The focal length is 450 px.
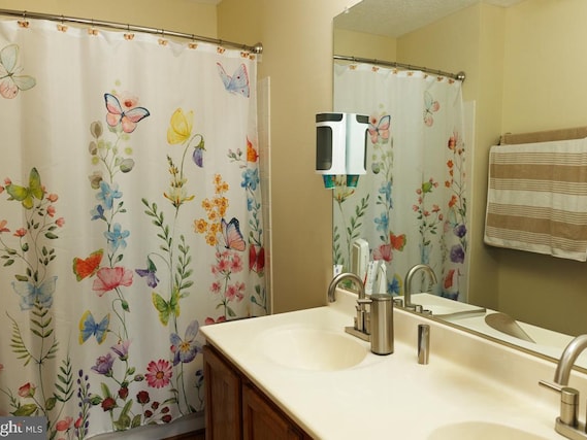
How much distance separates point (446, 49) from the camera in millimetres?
1343

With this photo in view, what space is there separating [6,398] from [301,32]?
1.94m

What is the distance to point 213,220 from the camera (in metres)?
2.15

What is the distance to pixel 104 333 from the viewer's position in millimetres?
1988

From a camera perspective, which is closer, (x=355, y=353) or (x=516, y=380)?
(x=516, y=380)

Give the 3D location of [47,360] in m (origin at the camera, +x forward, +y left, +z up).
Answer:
(1.91, 1.02, -0.58)

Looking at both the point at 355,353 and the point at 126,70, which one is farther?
the point at 126,70

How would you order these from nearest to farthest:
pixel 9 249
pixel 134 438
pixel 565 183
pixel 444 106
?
pixel 565 183 < pixel 444 106 < pixel 9 249 < pixel 134 438

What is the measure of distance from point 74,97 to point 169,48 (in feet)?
1.50

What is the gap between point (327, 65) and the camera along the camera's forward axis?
1789 mm

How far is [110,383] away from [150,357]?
19 centimetres

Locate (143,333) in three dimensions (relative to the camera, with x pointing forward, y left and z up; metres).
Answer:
(2.06, 0.67, -0.51)

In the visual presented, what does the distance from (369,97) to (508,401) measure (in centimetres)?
109

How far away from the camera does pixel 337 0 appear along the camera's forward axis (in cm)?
170

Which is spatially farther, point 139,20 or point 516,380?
point 139,20

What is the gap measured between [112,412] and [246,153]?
133 cm

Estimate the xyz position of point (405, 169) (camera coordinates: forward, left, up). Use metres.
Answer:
(1.54, -0.39, 0.17)

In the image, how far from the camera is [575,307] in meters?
1.03

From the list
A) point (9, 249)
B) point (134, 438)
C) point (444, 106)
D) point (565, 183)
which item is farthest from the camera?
point (134, 438)

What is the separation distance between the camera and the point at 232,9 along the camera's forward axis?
2.52 meters

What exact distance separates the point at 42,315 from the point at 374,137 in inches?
59.8

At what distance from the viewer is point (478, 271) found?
1.27 metres

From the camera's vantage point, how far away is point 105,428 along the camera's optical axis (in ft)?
6.68
